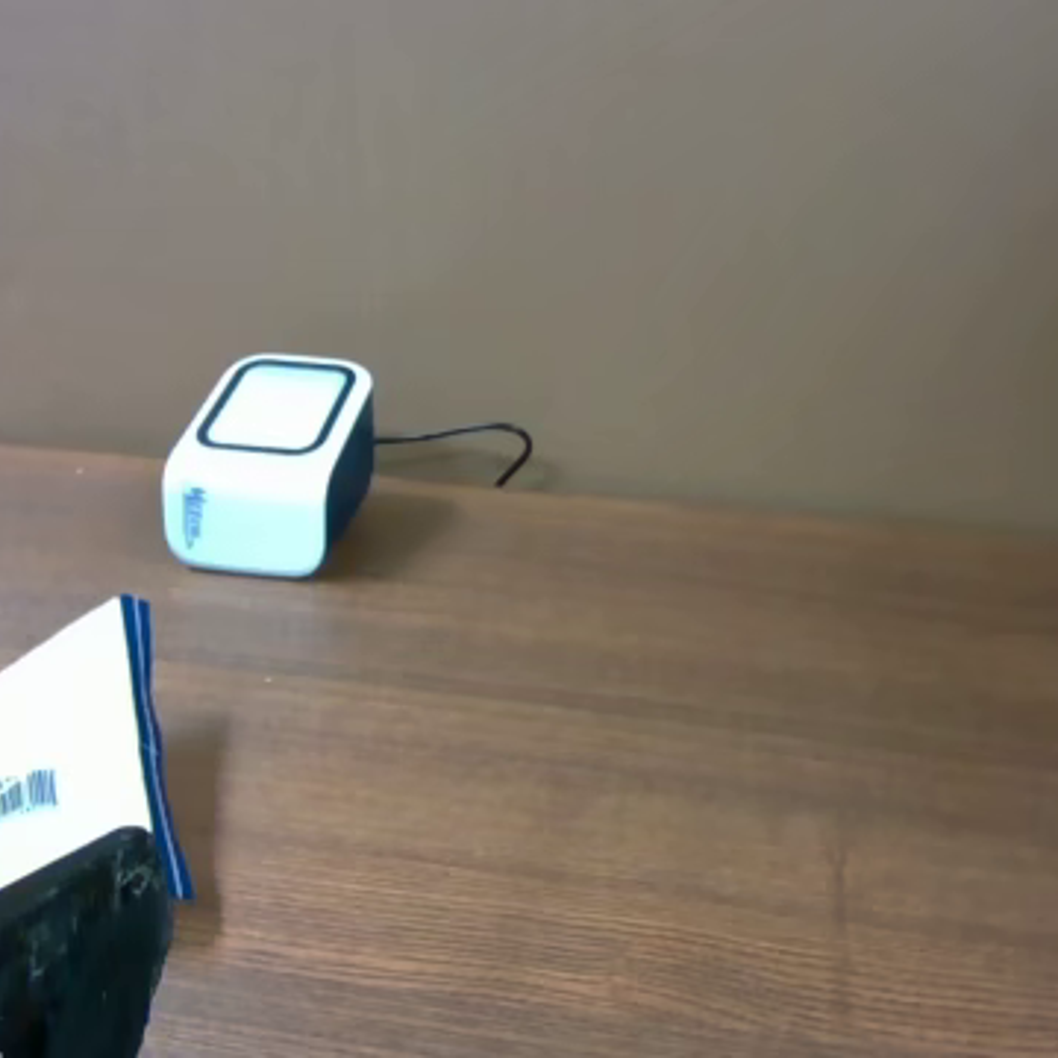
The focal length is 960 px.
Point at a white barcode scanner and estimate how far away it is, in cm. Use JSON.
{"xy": [274, 454], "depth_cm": 50.3}
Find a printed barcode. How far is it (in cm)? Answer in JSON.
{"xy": [22, 794], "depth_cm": 31.5}
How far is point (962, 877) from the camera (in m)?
0.346
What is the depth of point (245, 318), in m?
0.617
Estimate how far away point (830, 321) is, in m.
0.582
